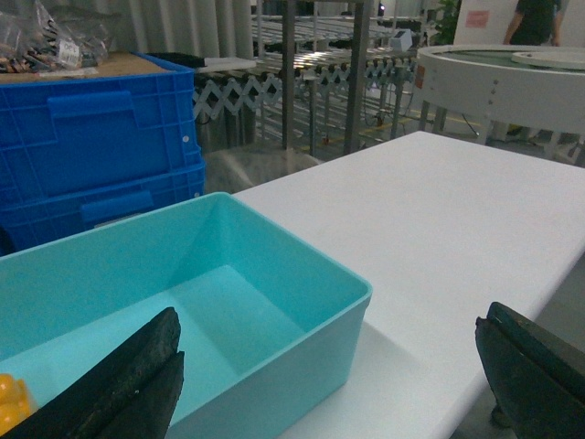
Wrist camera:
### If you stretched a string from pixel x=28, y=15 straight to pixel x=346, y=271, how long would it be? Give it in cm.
75.5 centimetres

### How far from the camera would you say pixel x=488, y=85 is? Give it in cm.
163.4 centimetres

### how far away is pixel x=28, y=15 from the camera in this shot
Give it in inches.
25.7 inches

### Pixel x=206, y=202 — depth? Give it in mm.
421 millimetres

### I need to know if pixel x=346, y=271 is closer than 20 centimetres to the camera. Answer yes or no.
No

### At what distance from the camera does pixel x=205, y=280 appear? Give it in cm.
45.8 centimetres

